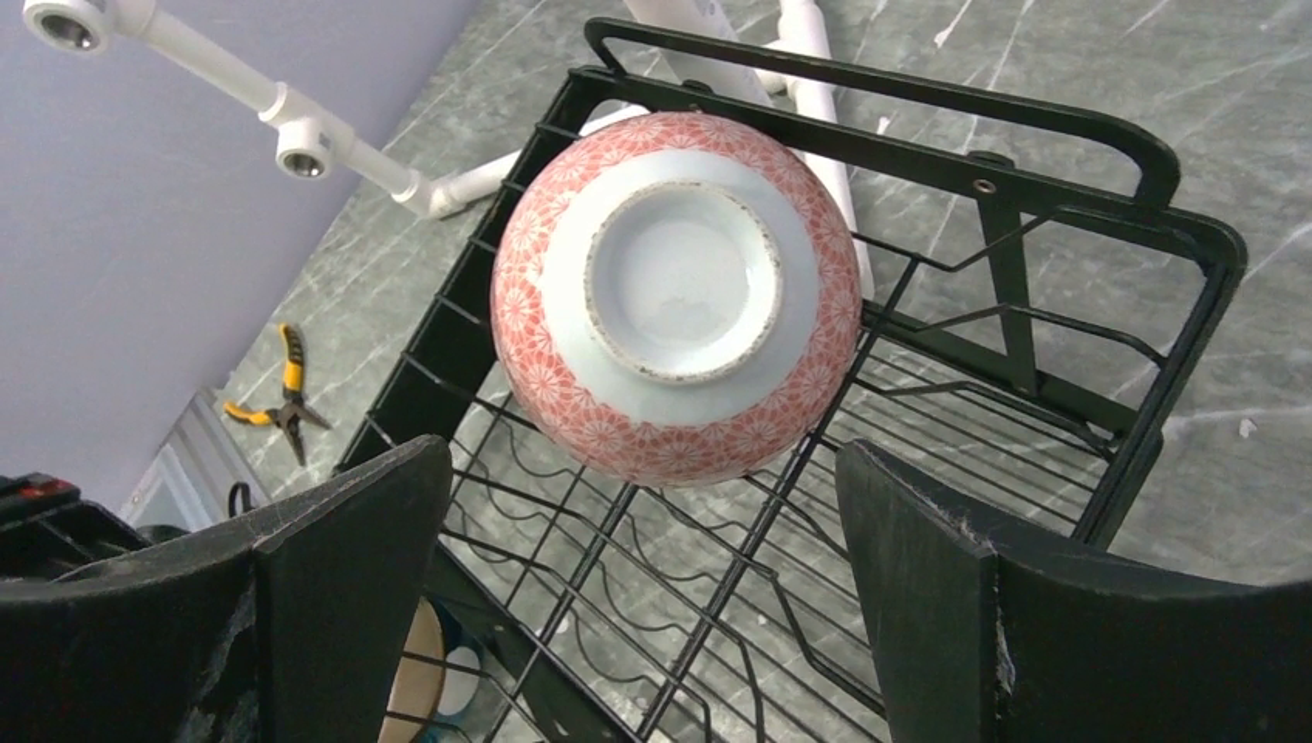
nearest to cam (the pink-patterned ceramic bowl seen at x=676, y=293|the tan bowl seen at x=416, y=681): pink-patterned ceramic bowl
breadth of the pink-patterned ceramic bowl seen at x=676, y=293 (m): 0.100
